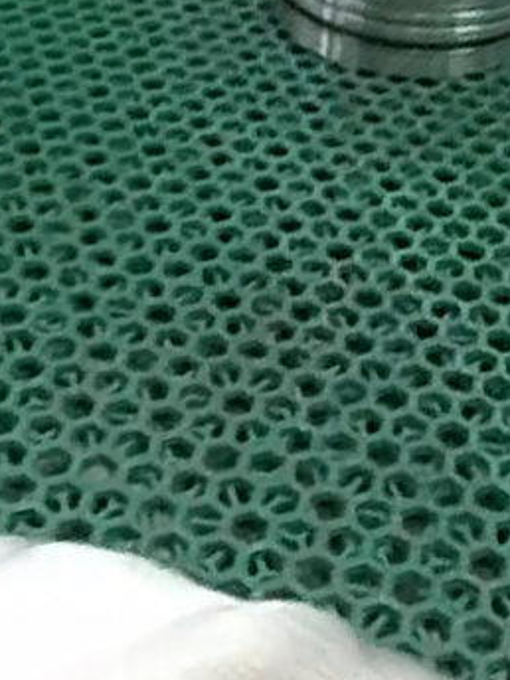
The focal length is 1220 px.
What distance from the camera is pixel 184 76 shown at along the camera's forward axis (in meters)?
0.47

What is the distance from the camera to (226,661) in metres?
0.12

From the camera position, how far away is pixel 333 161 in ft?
1.41

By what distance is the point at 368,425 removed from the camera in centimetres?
33.9

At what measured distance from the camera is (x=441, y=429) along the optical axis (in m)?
0.34

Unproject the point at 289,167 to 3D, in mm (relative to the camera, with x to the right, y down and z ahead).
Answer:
(12, -61, 426)

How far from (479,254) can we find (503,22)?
0.411ft

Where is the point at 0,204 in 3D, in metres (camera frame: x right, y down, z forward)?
(-0.082, -0.044, 0.402)

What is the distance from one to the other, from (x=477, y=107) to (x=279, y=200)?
0.10 metres

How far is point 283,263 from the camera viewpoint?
0.39m

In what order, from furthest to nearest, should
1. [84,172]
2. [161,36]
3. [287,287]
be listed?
[161,36] > [84,172] > [287,287]

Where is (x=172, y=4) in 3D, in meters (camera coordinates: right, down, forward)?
(-0.035, -0.144, 0.521)

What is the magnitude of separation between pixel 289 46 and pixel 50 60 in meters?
0.10

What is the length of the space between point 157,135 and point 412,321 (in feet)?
0.41

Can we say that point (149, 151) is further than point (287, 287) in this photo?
Yes

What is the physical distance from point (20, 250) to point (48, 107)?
82 millimetres

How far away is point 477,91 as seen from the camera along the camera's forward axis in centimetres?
47.0

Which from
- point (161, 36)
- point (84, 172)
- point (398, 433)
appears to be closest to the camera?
point (398, 433)

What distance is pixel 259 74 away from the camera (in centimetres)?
47.8

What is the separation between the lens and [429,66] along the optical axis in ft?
1.55

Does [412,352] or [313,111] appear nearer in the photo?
[412,352]

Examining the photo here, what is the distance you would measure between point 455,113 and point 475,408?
15.6cm

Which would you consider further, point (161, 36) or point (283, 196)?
point (161, 36)
